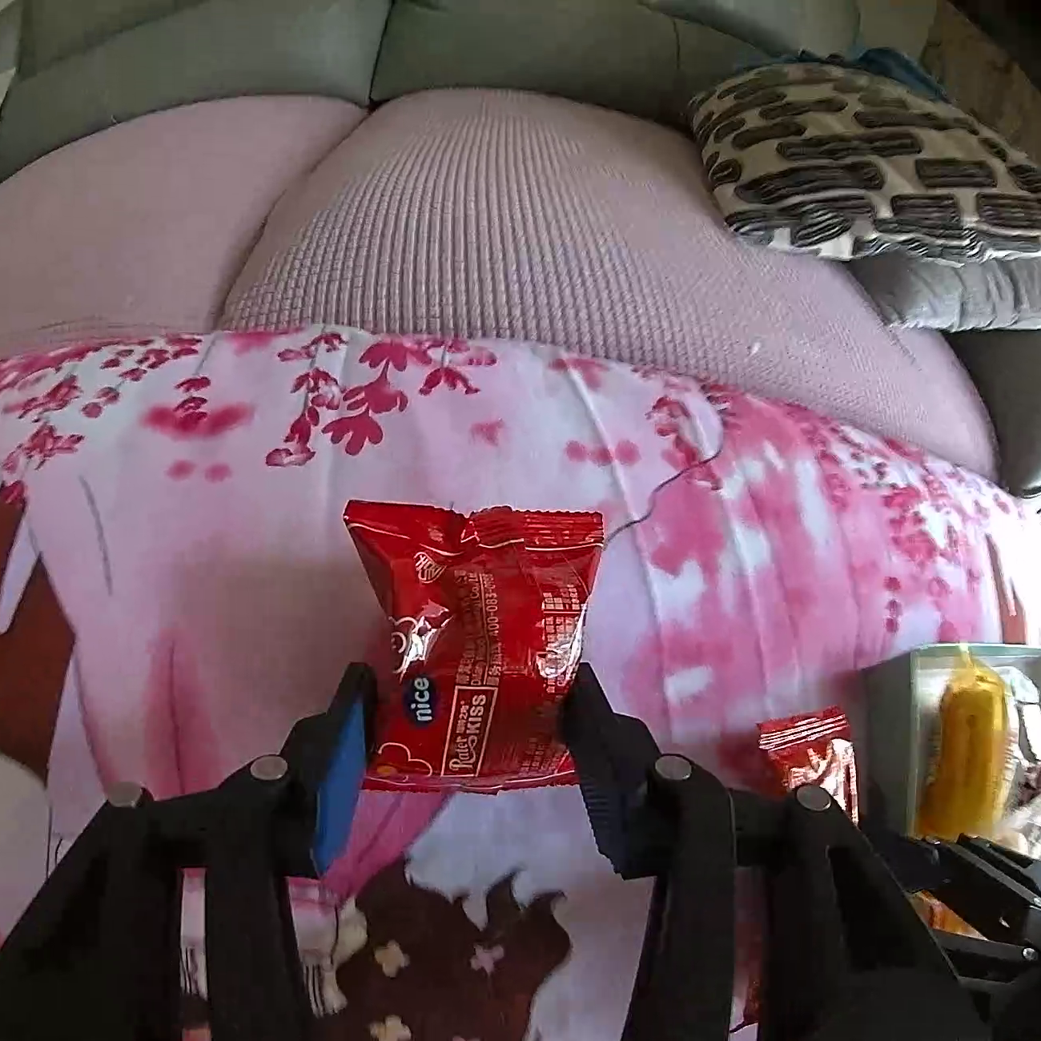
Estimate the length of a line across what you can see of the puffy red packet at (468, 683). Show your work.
Physical size ≈ 6.9 cm
Edges: (464, 789), (475, 512)
Size in the image = √((475 - 464)² + (789 - 512)²) = 277 px
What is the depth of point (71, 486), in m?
0.15
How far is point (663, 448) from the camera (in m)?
0.19
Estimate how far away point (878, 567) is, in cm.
18.2
